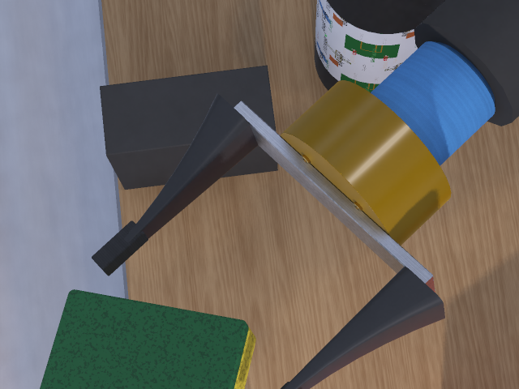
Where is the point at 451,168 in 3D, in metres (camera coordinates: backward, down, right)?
(-0.904, -0.020, 0.145)

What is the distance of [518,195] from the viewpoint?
897mm

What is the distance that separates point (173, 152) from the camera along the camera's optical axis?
82.7 centimetres

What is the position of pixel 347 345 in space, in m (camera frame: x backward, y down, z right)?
(-0.514, 0.065, 0.038)

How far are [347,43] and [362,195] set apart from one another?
30.4cm

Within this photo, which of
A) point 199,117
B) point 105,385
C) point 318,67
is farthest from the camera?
point 318,67

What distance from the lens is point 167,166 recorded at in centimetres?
85.8

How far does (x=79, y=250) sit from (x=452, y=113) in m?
0.752

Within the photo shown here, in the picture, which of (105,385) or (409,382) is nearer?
(105,385)

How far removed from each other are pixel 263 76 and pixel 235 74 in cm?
1.9

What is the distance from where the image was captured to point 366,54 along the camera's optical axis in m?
0.806

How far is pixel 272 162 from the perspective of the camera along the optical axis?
88.2 cm

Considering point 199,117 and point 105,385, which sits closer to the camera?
point 105,385

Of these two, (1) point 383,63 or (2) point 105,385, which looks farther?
(1) point 383,63

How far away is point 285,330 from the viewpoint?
877 mm

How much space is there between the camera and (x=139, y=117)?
0.819 m

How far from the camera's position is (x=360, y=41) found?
78.8 cm

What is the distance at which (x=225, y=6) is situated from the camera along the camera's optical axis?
94.0 cm

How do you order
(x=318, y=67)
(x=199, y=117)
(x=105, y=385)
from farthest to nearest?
(x=318, y=67) → (x=199, y=117) → (x=105, y=385)

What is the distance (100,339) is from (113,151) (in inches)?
11.74

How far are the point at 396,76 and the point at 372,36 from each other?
227mm

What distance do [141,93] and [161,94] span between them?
14 millimetres

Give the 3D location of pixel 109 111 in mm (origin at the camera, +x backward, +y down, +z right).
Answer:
(-821, -57, -103)
